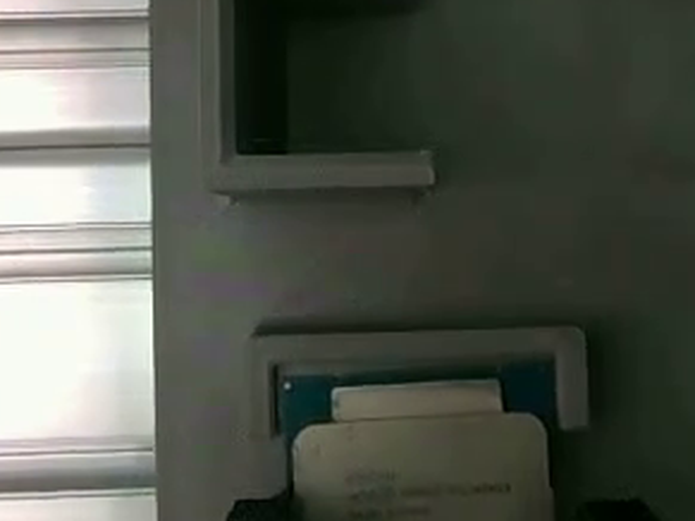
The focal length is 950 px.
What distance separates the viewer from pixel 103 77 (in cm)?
17.7

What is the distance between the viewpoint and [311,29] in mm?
170

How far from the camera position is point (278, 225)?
172mm

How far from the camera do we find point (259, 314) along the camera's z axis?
0.566 ft

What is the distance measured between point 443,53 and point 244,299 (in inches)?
2.26

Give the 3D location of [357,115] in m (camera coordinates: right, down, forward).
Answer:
(0.002, -0.026, 0.171)

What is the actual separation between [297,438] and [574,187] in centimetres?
6.6

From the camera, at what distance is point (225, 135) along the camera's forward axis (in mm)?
133

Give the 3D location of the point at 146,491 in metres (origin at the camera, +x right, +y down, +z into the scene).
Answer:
(-0.037, 0.042, 0.179)

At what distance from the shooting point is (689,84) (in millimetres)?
170

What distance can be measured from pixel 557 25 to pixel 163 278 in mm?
85

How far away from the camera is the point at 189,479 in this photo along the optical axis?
0.174m

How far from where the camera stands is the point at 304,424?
161 millimetres

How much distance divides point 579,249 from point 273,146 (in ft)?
0.193

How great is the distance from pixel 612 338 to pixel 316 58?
0.074 meters

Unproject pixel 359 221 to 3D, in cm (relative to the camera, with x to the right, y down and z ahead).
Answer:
(0.2, -0.7, 17.2)

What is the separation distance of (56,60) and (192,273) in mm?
49

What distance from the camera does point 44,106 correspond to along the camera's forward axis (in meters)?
0.177
